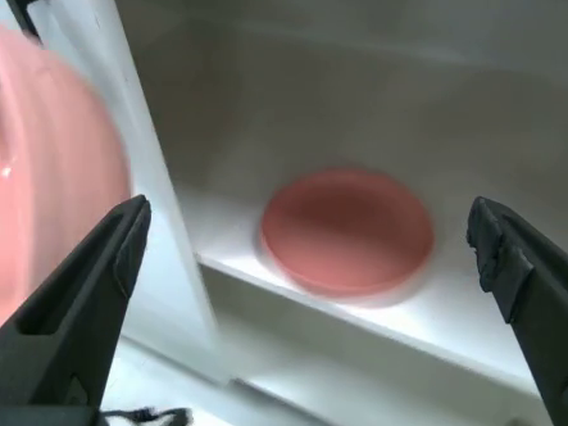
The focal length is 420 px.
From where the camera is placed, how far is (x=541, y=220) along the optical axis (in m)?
0.402

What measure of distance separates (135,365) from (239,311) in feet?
0.778

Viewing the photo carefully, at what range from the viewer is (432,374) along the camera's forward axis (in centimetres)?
57.6

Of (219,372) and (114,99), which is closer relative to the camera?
(114,99)

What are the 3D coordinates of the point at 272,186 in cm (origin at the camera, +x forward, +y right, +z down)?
(46.4, -1.2, -2.8)

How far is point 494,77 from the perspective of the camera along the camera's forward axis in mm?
574

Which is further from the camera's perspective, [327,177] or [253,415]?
[253,415]

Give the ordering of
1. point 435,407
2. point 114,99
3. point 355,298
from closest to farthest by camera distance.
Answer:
point 114,99 < point 355,298 < point 435,407

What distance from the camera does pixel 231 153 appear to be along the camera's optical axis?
0.509m

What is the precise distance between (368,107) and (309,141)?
10.1cm

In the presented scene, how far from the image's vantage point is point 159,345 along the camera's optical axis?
0.615 metres

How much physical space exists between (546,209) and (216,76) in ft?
1.518

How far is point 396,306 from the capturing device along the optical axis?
1.176 feet

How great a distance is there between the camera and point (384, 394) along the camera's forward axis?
567mm

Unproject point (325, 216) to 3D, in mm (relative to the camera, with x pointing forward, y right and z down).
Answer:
(407, 40, 4)

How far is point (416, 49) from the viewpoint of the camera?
64.9cm

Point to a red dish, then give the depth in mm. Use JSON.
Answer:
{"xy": [346, 232], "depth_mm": 391}

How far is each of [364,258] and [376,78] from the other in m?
0.322
